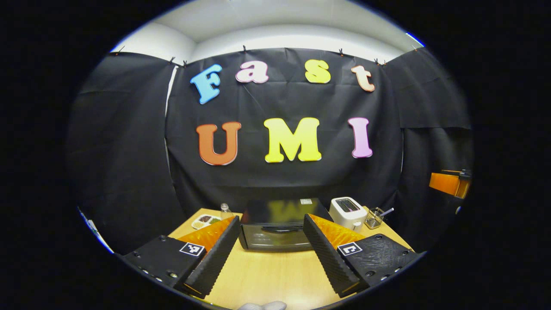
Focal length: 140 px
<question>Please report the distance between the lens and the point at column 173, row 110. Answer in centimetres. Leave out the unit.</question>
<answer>71.8</answer>
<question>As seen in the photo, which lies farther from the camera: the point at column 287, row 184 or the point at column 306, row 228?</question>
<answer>point at column 287, row 184</answer>
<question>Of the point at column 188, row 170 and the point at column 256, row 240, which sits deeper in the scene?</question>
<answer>point at column 188, row 170</answer>
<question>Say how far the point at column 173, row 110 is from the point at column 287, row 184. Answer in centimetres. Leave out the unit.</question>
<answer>97.1</answer>
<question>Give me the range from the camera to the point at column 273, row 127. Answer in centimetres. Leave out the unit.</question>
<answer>79.0</answer>
